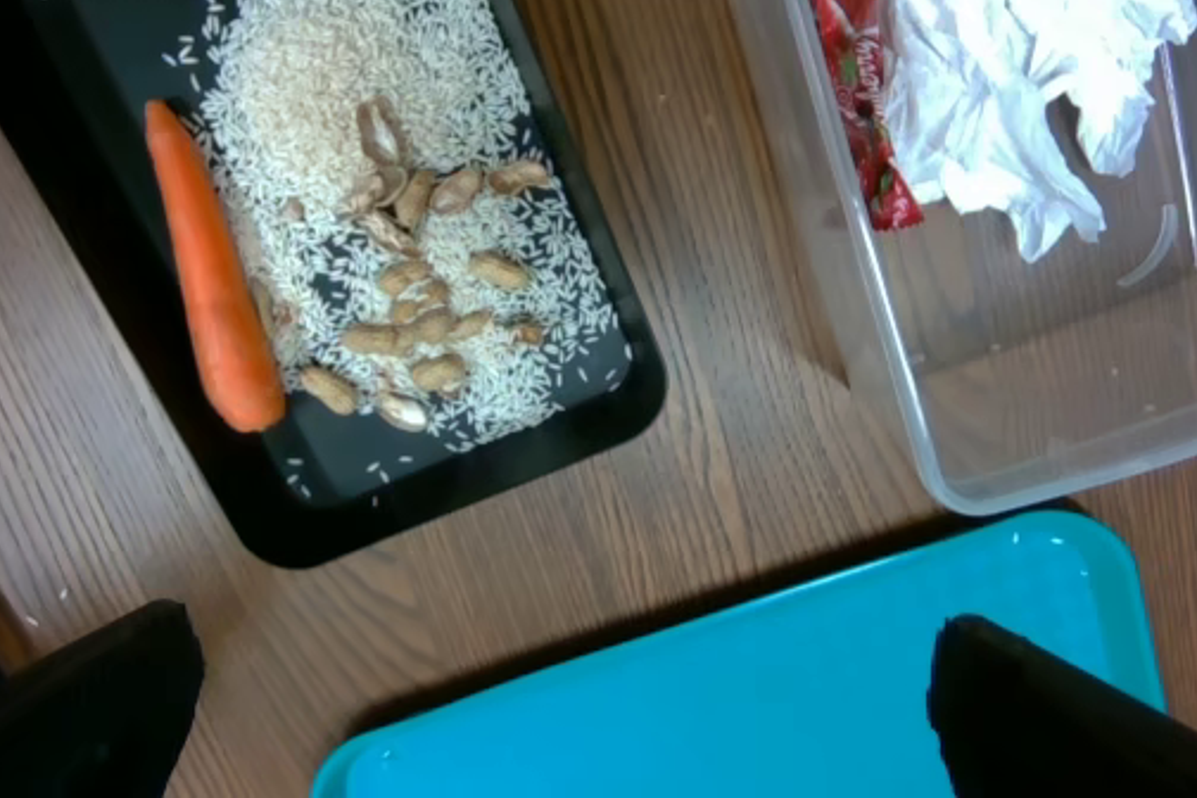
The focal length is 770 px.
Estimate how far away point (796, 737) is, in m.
0.39
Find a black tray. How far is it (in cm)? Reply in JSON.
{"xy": [60, 105], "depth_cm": 29.9}
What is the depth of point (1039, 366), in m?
0.35
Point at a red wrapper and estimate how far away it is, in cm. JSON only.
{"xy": [841, 24], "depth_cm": 27.2}
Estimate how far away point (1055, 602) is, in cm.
37.5
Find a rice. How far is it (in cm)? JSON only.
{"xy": [362, 24], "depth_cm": 29.6}
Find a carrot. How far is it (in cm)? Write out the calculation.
Pixel: (236, 359)
Edge pixels: (149, 104), (257, 430)
Apparent span = sqrt((257 - 149)^2 + (430 - 104)^2) = 343 px
Real span ≈ 13.5 cm
Distance = focal length * real span / apparent span = 770 * 13.5 / 343 = 30.3 cm
